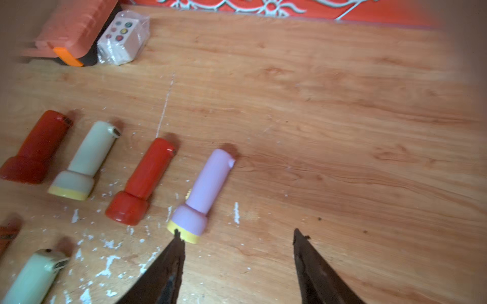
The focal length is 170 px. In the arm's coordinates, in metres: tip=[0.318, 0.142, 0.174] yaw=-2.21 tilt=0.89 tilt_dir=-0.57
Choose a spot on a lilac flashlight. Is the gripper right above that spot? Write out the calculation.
Lilac flashlight: at (208, 184)
Spot straight below the gripper: (247, 237)
Gap right in the picture ≈ -0.054 m
Gap up in the picture ≈ 0.062 m
Picture right, in the arm's axes = (cos(yaw), sin(yaw)) = (cos(-2.21), sin(-2.21)) = (-0.597, -0.803)
Picture up, in the arm's axes = (-sin(yaw), cos(yaw)) = (0.803, -0.597)
Move = gap right × picture right + gap up × picture up = -0.054 × (-0.597, -0.803) + 0.062 × (0.803, -0.597) = (0.082, 0.006) m
Goal = tip + move = (0.318, 0.142) + (0.082, 0.006) = (0.400, 0.148) m
Length of the move = √(0.082² + 0.006²) = 0.082 m
Lined up (within 0.02 m)? 0.082 ≥ 0.02, so no
